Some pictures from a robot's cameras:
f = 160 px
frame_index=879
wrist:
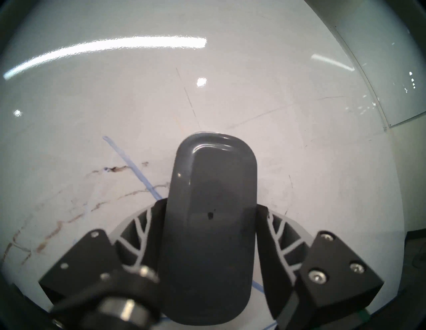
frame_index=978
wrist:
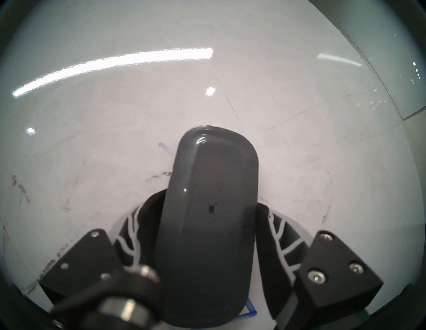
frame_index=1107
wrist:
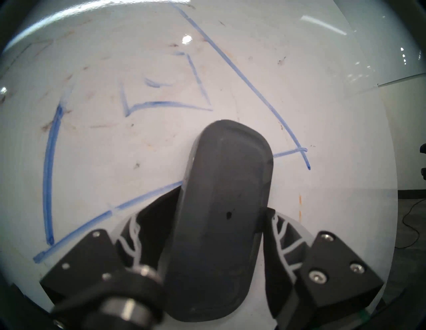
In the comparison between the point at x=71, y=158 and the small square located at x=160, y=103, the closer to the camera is the point at x=71, y=158.
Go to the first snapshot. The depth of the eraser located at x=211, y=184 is 0.101 m.
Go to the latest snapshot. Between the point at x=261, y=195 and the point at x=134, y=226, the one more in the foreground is the point at x=134, y=226.
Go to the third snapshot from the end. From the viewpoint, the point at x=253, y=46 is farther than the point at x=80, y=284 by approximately 0.158 m.
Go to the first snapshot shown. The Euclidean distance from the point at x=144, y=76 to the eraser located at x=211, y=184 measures 0.113 m.
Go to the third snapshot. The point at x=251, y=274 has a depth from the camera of 0.097 m.
